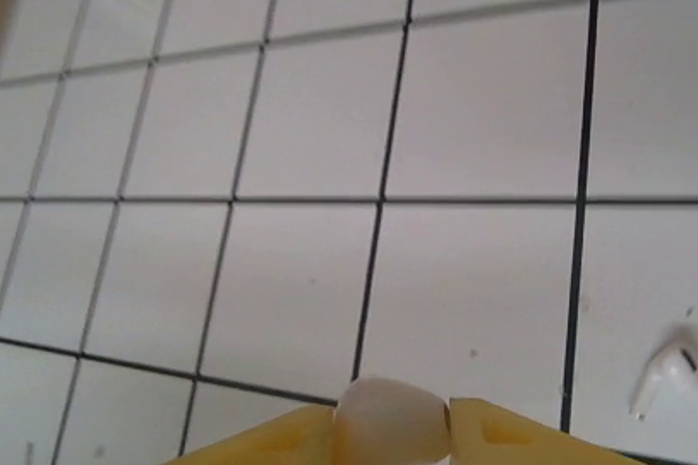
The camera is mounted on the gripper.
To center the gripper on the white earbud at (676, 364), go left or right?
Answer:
right
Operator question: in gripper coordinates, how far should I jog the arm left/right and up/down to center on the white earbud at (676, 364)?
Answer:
right: 11.0 cm; down: 9.9 cm
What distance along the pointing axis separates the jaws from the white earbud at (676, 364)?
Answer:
about 13.0 cm
